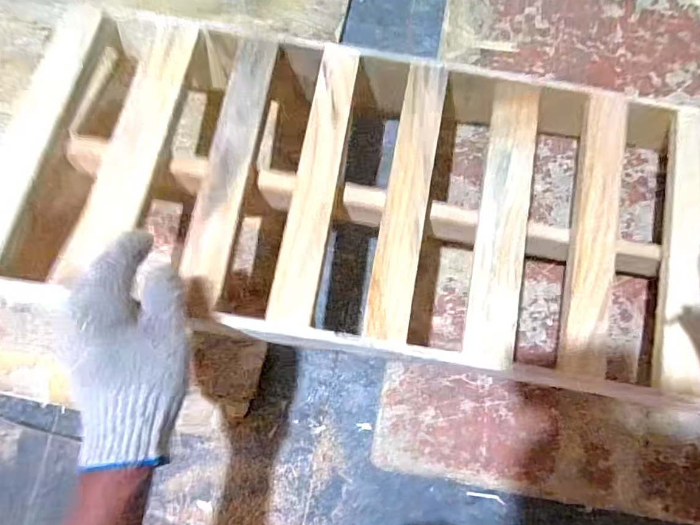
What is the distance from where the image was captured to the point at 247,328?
0.39m

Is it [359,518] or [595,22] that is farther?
[595,22]

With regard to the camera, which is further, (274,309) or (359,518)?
(359,518)

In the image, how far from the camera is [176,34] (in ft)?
1.60

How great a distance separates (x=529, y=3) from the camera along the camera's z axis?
0.58m

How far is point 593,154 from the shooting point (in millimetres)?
426

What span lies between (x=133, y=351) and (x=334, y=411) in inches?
9.71

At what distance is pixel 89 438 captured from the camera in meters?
0.30

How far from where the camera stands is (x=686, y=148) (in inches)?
16.66

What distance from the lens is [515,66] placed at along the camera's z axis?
55.8 cm

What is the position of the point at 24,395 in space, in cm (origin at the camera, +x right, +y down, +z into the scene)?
(-35.5, 15.0, 53.2)

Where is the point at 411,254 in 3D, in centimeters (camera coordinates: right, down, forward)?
(5.6, -0.5, 40.4)

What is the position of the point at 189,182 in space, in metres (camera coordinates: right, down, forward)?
(-0.149, -0.073, 0.466)

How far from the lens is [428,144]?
0.44 metres

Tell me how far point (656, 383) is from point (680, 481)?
0.14m

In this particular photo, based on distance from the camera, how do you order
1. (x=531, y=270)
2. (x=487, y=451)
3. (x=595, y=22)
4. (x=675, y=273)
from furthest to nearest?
1. (x=595, y=22)
2. (x=531, y=270)
3. (x=487, y=451)
4. (x=675, y=273)

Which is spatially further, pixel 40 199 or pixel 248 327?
pixel 40 199

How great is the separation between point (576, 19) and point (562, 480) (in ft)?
1.75

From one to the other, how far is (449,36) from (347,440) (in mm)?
492

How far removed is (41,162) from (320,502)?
1.365ft

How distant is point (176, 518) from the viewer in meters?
0.49

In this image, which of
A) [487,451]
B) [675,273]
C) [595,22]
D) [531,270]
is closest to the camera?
[675,273]

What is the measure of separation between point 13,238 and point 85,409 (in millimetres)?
195
